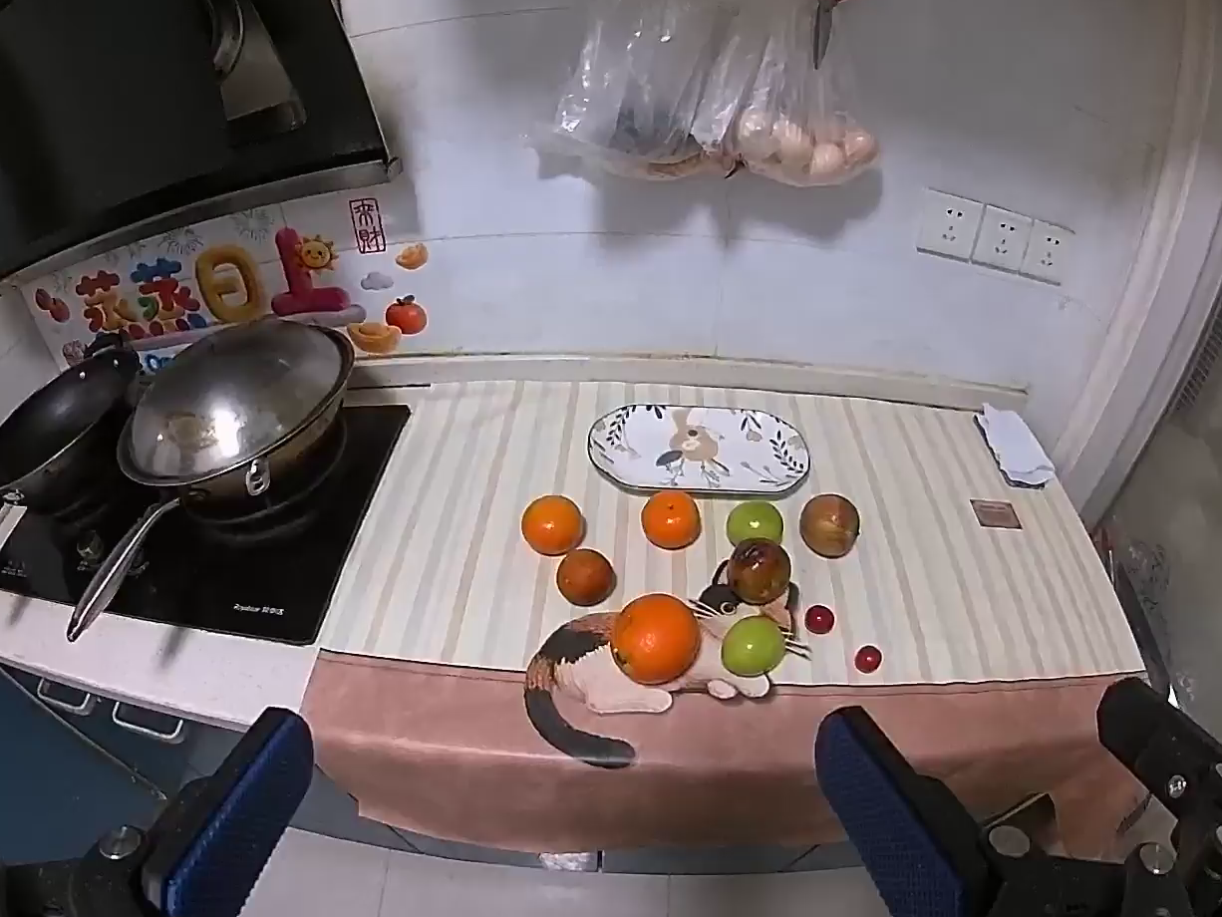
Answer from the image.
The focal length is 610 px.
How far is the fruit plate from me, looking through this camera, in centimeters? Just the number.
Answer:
75.8
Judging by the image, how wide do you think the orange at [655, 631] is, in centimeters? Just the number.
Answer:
7.9
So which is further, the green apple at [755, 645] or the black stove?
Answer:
black stove
